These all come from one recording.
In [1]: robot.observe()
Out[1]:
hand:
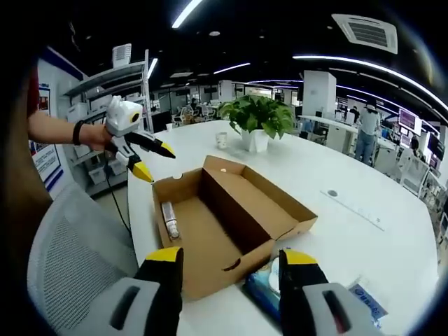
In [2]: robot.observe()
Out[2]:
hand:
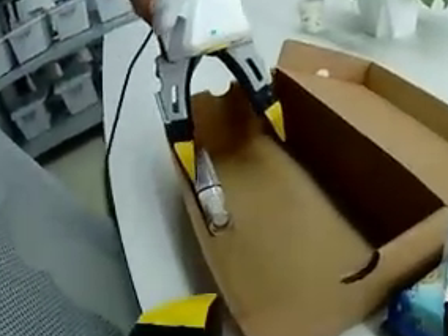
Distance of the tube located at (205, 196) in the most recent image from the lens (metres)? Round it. Estimated at 0.3 m.
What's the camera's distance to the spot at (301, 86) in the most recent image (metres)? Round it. 0.3 m from the camera.
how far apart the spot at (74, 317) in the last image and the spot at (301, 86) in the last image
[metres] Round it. Roughly 0.3 m in a straight line.
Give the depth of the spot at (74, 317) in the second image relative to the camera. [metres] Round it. Its depth is about 0.2 m.
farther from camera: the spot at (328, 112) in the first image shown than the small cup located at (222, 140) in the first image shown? yes
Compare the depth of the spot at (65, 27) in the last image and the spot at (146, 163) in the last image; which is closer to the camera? It looks like the spot at (146, 163) in the last image is nearer.
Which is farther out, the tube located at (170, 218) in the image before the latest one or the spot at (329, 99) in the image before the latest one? The spot at (329, 99) in the image before the latest one is farther.
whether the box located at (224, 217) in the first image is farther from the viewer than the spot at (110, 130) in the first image yes
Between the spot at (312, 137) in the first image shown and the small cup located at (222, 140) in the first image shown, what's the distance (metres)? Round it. My estimate is 3.7 m.
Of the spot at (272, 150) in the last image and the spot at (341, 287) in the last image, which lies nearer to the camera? The nearer one is the spot at (341, 287) in the last image.
